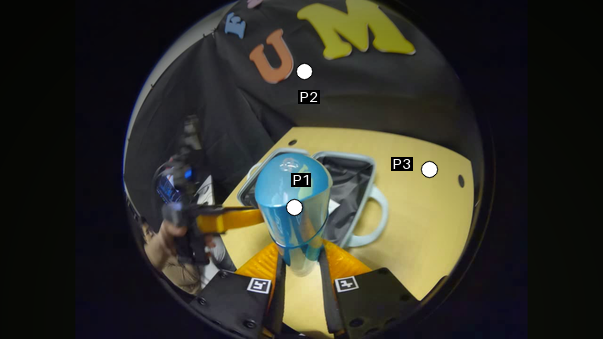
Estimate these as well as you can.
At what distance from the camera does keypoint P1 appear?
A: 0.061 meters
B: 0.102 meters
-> A: 0.061 meters
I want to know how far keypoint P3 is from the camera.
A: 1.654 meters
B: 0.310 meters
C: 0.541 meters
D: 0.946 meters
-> B: 0.310 meters
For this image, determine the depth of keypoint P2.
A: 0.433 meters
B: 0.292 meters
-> A: 0.433 meters
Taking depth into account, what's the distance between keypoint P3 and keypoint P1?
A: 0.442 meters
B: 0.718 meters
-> A: 0.442 meters
